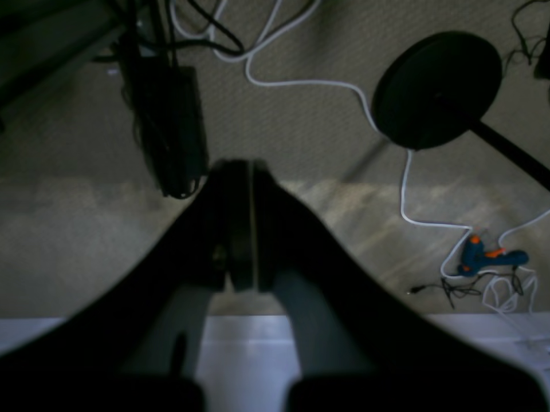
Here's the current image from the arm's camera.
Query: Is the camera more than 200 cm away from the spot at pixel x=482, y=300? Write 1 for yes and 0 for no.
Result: 0
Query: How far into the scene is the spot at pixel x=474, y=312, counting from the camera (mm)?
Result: Its depth is about 1004 mm.
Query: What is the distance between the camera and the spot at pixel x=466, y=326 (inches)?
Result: The camera is 39.3 in from the spot at pixel x=466, y=326.
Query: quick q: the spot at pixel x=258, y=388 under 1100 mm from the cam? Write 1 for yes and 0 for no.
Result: 1
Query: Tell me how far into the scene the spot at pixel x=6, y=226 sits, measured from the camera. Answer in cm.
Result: 63.3 cm, roughly.
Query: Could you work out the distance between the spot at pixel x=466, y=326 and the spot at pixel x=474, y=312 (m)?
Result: Roughly 0.049 m.
